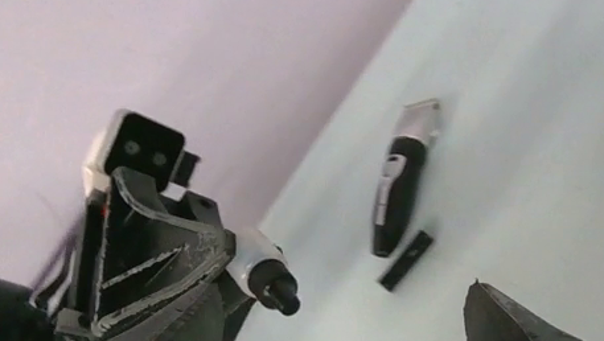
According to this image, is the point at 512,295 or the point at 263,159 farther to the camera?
the point at 263,159

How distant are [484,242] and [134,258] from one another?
1.049 feet

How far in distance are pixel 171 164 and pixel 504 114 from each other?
346mm

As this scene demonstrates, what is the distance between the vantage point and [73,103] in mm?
683

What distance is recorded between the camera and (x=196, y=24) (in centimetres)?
73.1

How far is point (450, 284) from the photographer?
489 mm

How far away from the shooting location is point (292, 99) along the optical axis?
817mm

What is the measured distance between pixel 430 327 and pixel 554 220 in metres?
0.139

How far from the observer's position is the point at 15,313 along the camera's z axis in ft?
1.041

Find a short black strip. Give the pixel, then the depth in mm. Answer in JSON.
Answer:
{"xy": [405, 262], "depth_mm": 525}

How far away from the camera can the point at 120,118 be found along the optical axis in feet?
1.129

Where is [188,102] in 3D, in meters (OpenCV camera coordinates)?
(-0.142, -0.084, 0.747)

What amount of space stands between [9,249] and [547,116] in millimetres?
610

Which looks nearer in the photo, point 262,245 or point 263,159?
point 262,245

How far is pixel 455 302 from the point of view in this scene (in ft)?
1.564

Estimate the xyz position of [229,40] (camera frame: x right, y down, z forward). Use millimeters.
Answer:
(-91, -163, 754)

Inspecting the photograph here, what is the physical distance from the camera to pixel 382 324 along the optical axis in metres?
0.519

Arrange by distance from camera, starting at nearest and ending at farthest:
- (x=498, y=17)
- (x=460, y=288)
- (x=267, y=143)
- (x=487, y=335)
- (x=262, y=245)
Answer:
(x=487, y=335) < (x=262, y=245) < (x=460, y=288) < (x=498, y=17) < (x=267, y=143)
